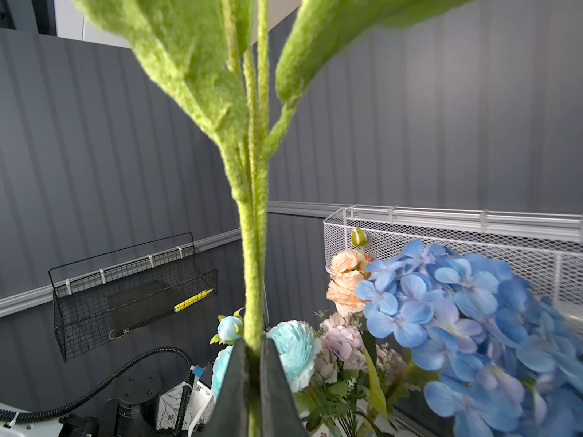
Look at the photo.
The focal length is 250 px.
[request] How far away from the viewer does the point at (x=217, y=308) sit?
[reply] It's 86.7 cm away.
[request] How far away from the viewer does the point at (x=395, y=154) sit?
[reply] It's 52.9 cm away.
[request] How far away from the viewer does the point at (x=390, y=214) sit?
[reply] It's 53.2 cm away.
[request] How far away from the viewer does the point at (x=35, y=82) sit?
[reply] It's 47.0 cm away.
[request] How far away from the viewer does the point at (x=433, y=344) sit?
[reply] It's 21.2 cm away.
